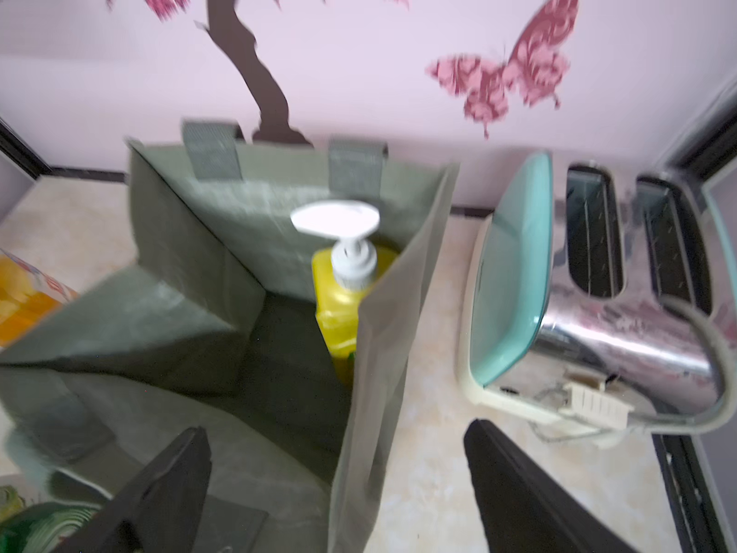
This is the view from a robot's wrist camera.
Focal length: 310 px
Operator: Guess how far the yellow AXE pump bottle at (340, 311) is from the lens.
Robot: 0.249 m
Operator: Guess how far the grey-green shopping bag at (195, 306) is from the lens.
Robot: 0.263 m
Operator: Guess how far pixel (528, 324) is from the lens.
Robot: 0.287 m
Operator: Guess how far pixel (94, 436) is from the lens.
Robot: 0.170 m
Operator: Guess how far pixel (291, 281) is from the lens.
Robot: 0.401 m
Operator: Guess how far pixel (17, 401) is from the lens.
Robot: 0.163 m
